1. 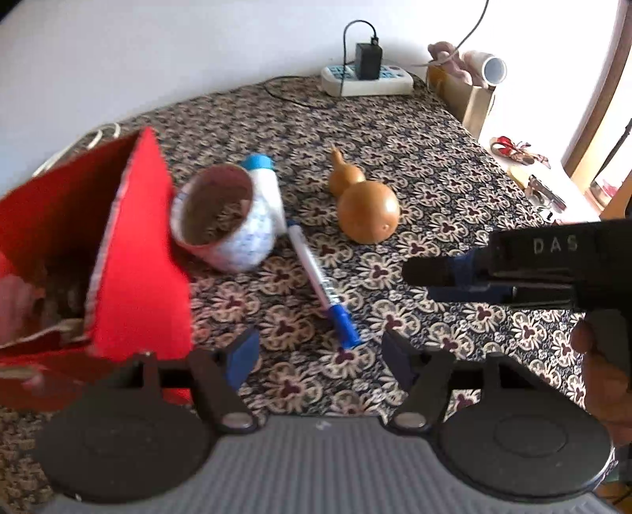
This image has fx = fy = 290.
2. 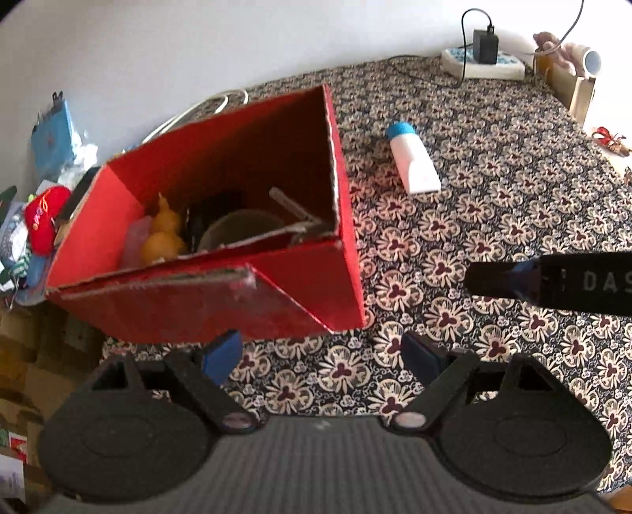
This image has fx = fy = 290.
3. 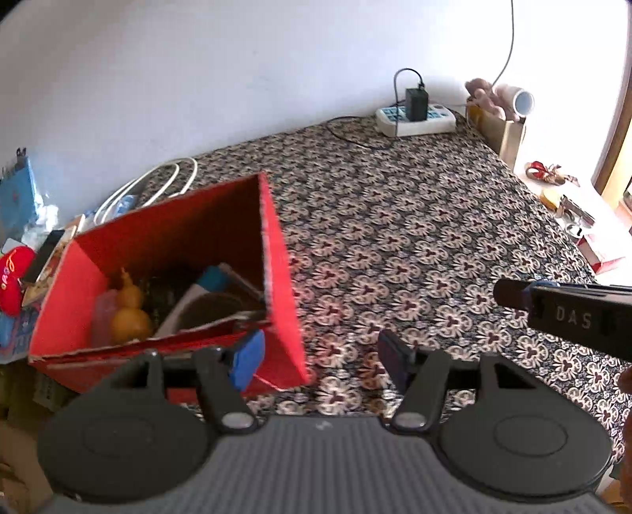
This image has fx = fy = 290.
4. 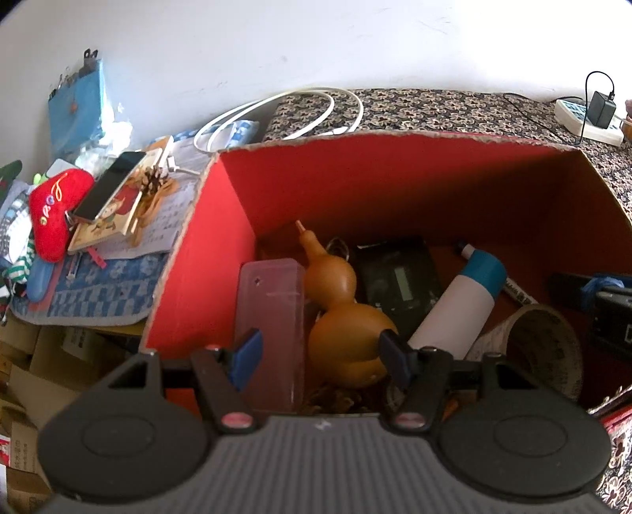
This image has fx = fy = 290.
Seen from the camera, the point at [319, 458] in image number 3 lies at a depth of 4.8cm.
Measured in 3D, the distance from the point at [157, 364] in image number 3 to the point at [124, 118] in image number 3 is 70.8cm.
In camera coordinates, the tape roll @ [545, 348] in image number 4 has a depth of 16.6cm.
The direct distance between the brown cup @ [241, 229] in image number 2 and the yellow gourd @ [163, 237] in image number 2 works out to 9.1cm.
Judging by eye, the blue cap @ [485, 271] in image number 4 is 20.3cm from the camera.
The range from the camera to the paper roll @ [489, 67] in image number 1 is 41.5cm.
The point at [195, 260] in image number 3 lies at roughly 36.7cm from the camera.
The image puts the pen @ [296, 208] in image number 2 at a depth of 31.2cm.
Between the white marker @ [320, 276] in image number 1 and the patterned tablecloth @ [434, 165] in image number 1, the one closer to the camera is the white marker.
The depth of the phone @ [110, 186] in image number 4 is 38.3cm.
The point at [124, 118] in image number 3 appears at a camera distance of 51.0cm.
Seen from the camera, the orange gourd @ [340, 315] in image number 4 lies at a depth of 17.3cm.
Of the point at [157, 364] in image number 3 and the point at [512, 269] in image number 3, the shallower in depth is the point at [157, 364] in image number 3.
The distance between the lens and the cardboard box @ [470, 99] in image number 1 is 42.1cm.
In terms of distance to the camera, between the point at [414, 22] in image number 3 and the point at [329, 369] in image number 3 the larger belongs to the point at [414, 22] in image number 3.
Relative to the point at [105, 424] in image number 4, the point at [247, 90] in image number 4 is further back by 45.1cm.
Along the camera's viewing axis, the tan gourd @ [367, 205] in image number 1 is 24.1cm out.
